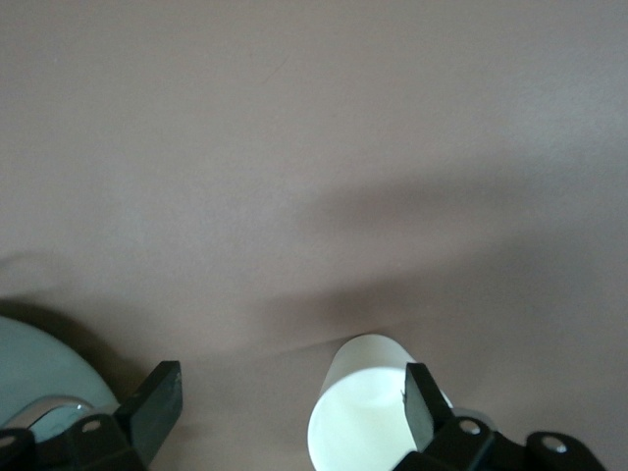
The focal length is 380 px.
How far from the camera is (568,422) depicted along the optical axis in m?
0.267

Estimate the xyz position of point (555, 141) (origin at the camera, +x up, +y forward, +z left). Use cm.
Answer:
(6.6, 25.2, -16.0)

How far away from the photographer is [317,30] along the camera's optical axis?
0.257m

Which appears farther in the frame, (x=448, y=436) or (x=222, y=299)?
(x=222, y=299)

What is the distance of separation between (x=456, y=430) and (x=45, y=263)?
0.996 ft

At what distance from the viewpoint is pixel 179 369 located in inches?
5.94

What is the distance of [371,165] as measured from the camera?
0.262 meters

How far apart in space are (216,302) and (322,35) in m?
0.201

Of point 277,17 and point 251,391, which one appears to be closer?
point 277,17

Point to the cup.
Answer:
(358, 431)

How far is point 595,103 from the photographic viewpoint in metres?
0.249

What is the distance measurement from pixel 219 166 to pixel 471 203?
0.581 feet

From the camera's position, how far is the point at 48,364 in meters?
0.240

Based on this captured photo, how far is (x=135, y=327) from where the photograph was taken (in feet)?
0.927

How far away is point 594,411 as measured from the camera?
10.43 inches

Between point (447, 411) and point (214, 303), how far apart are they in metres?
0.198

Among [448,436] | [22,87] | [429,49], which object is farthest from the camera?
[22,87]

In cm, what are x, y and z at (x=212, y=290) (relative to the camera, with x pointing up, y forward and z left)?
(-3.7, 27.6, 7.6)
